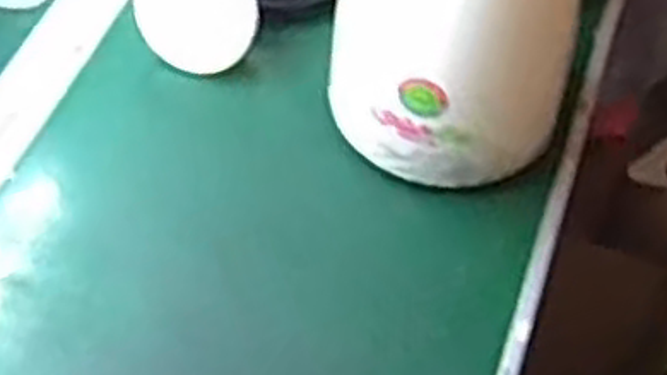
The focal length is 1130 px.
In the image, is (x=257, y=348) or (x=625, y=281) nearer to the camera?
(x=257, y=348)

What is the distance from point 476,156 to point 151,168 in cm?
21.2

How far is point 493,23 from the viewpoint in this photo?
25.14 inches

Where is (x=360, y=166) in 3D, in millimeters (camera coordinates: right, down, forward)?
(18, -14, 740)

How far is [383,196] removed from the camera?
28.65 inches

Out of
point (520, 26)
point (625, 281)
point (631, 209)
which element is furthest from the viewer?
point (631, 209)

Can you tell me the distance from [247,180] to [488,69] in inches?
6.94

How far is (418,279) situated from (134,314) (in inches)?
6.76

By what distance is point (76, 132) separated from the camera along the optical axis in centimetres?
76.2

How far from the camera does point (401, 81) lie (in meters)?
0.677

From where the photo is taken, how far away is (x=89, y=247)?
70.6cm

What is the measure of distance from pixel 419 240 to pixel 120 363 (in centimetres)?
19.5

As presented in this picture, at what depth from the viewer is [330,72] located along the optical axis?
0.761m

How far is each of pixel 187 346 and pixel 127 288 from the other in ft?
0.180

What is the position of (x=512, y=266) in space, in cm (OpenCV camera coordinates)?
(11.4, 5.0, 71.9)

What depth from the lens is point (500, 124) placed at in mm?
707

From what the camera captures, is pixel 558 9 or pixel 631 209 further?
pixel 631 209

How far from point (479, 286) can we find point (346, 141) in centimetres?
13.4

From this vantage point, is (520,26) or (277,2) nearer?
(520,26)

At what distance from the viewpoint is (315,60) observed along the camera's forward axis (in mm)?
789

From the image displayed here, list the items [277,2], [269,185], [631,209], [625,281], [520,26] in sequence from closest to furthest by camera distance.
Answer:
[520,26] → [269,185] → [277,2] → [625,281] → [631,209]

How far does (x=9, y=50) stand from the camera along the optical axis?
812 mm

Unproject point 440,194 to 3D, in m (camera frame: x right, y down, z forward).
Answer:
(0.070, 0.004, 0.737)
